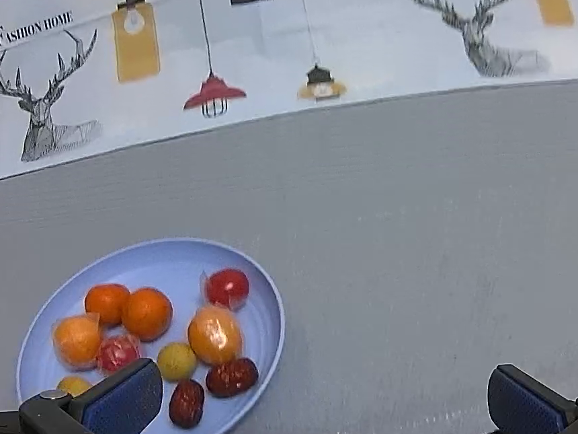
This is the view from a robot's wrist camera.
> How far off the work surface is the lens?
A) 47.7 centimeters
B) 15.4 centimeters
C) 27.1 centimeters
C) 27.1 centimeters
